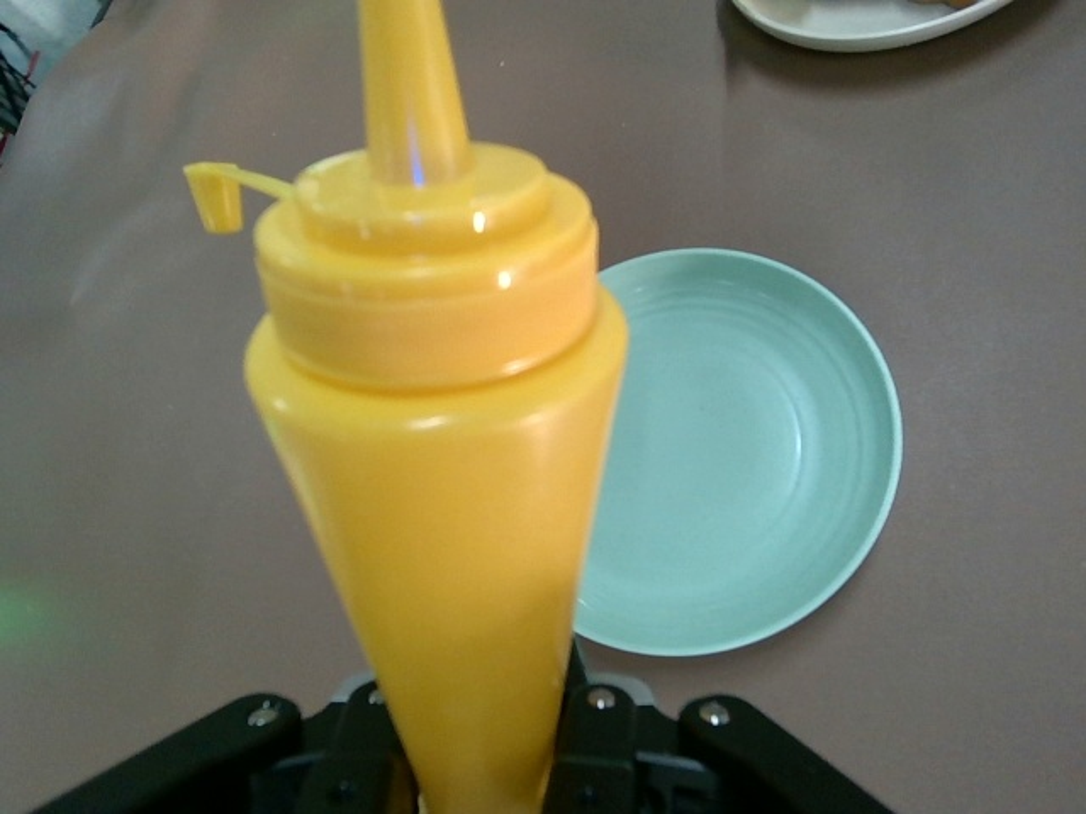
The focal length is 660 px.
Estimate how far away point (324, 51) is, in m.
0.577
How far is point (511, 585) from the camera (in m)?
0.074
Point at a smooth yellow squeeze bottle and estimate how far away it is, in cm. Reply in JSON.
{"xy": [435, 356], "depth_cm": 6.0}
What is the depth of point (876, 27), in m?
0.354
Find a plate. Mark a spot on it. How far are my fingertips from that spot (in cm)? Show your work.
Where the fingertips would meet: pixel (503, 648), depth: about 16.4 cm
Plate: pixel (755, 457), depth: about 30.8 cm
Forward = object depth - fingertip depth = 30.8 - 16.4 = 14.4 cm
Right of the fingertips: about 10.9 cm
Down from the fingertips: about -3.8 cm
Straight-line distance = sqrt(forward^2 + right^2 + down^2) = sqrt(14.4^2 + 10.9^2 + (-3.8)^2) = 18.5 cm
